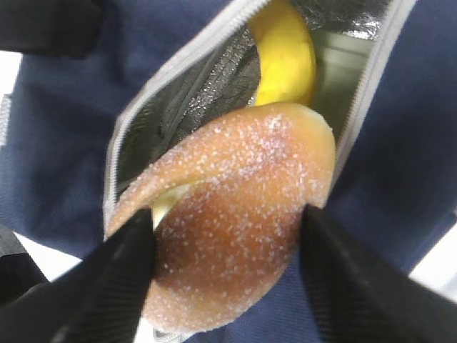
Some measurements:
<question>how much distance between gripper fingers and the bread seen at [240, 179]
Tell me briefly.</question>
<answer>Roughly 0.8 inches.</answer>
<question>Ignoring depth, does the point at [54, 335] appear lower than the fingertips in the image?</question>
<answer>Yes.</answer>
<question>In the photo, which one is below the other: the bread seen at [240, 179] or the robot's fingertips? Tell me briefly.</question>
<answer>The robot's fingertips appear below the bread seen at [240, 179] in the photo.</answer>
